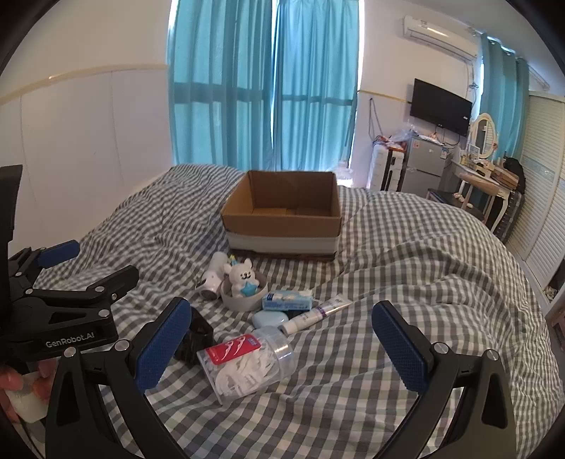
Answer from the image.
Input: What's the z-distance of the spot at pixel column 284, row 121 from the camera?
Output: 2.29 metres
Input: Which of the spot at pixel column 390, row 97 and the spot at pixel column 298, row 160 is at the greater distance from the camera?
Output: the spot at pixel column 298, row 160
Input: which is deeper the spot at pixel column 383, row 125 or the spot at pixel column 212, row 87
Output: the spot at pixel column 383, row 125
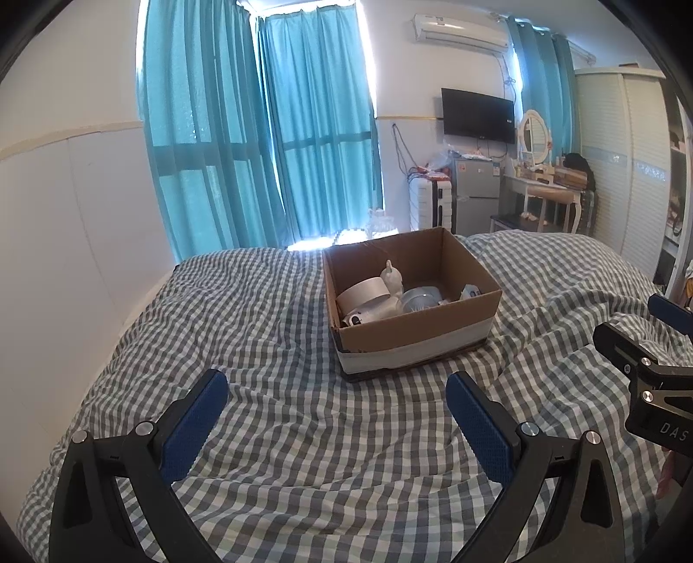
Input: What's the z-distance of the spot at pixel column 356, row 166 from the camera?
Output: 2.21 metres
Input: Which of the spot at pixel column 401, row 428 and the spot at pixel column 530, row 226 is at the greater distance from the camera?
Output: the spot at pixel column 530, row 226
Input: which is deeper the spot at pixel column 243, row 124 or the spot at pixel column 295, row 125
Output: the spot at pixel column 295, row 125
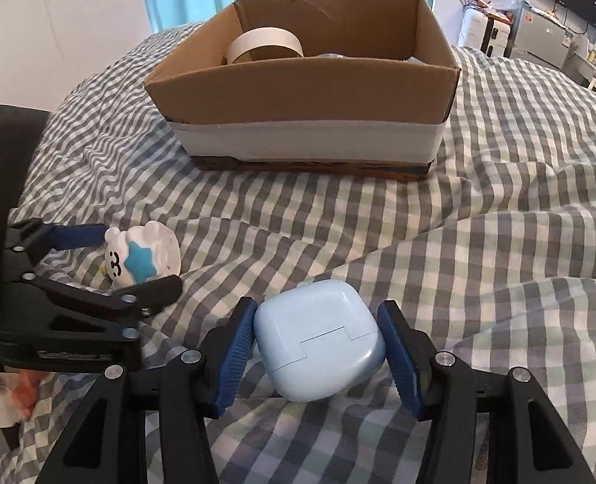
Input: What's the z-distance of the spot at pixel column 110, row 275 from the camera?
Output: 0.18 metres
Input: Which of the spot at pixel column 488, row 52 and the spot at pixel column 239, row 458 is at the greater distance from the camera?
Output: the spot at pixel column 488, row 52
Input: which is deeper the spot at pixel column 437, row 171 or the spot at pixel column 124, row 153
Output: the spot at pixel column 124, row 153
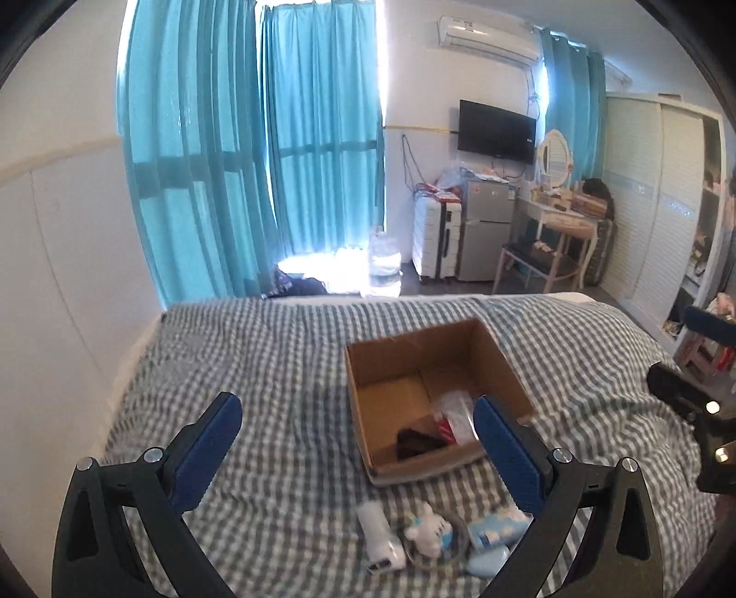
Input: What's the z-distance of the spot at pixel column 446, row 306 from the camera?
Output: 0.63 metres
Input: Which of the spot at pixel column 266, row 158 and the spot at pixel column 405, row 540 is at the greater distance from the camera?
Output: the spot at pixel column 266, row 158
Input: which is deeper the spot at pixel column 431, row 412 or the spot at pixel column 428, row 251
Output: the spot at pixel column 428, row 251
